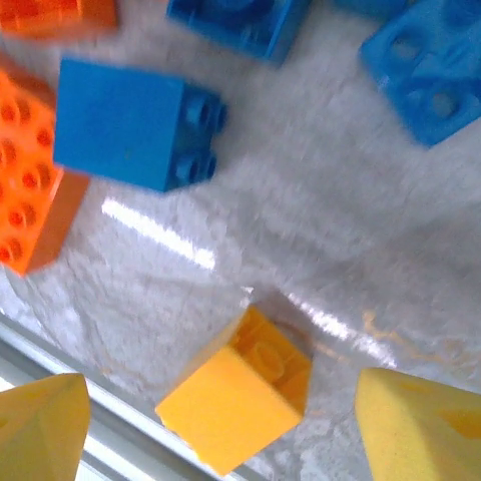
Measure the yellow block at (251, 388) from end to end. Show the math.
True span ≈ 5.0 cm
Edge pixels: (194, 450), (295, 342)
Span in pixels = √((295 − 194)² + (450 − 342)²) = 148 px
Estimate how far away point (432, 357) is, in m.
0.128
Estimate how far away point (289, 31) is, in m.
0.107
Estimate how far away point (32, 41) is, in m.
0.145
